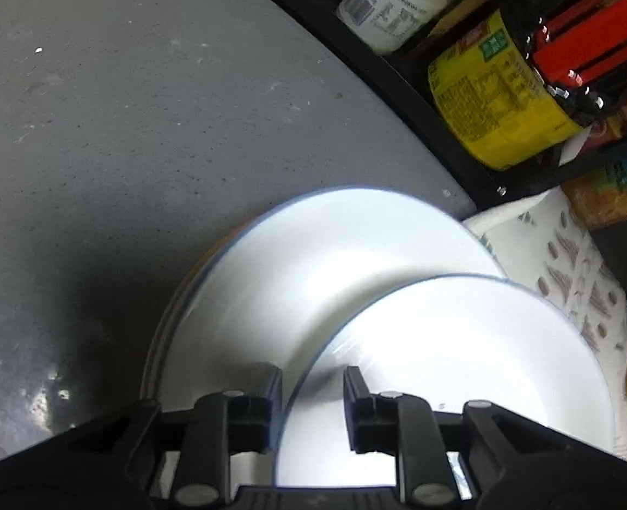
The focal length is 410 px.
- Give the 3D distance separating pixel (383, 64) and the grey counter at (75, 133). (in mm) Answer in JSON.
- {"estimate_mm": 192}
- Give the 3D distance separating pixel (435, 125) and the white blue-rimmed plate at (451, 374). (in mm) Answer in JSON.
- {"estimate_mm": 167}
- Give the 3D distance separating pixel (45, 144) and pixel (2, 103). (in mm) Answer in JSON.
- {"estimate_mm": 39}
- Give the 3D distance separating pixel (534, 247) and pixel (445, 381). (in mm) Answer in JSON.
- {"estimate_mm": 197}
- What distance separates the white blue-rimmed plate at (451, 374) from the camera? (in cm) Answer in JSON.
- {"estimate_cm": 17.9}
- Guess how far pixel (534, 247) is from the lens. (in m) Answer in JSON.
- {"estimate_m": 0.313}
